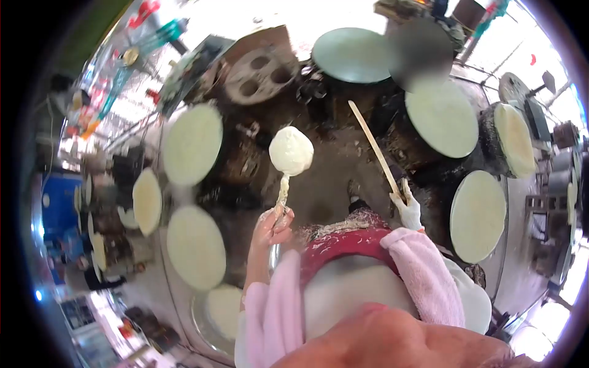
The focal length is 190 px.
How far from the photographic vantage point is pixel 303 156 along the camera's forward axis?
0.432m

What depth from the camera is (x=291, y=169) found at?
0.436 metres

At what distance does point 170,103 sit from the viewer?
29.09 inches

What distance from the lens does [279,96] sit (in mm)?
717

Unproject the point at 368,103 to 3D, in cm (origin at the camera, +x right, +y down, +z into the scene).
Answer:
(30.3, -46.6, 84.3)

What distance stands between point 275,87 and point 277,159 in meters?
0.461

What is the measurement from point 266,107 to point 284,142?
476 millimetres

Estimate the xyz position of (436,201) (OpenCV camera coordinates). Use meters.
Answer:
(0.609, 0.026, 0.753)

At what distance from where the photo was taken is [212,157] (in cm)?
68.7

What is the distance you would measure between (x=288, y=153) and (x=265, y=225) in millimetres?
176

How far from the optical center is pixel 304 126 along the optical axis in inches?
43.29

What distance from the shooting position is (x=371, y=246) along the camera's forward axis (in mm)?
301

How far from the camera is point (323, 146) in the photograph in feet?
4.828

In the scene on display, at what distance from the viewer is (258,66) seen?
73.0 centimetres

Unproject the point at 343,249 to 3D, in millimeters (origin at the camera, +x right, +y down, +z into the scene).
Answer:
(56, 86, 293)
